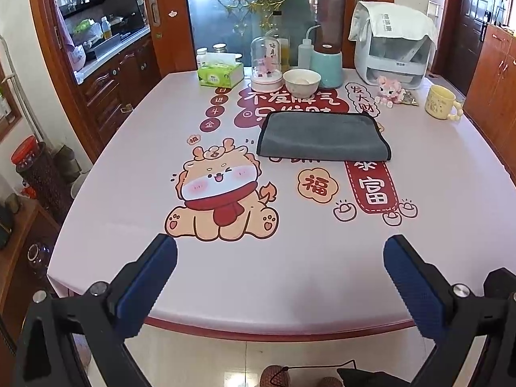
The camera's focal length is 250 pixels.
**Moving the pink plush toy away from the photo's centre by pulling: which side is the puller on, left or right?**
right

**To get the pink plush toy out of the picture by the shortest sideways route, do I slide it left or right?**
right

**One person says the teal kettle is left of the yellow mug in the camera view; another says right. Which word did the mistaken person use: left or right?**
right

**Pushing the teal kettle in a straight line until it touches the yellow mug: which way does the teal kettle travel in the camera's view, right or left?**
right

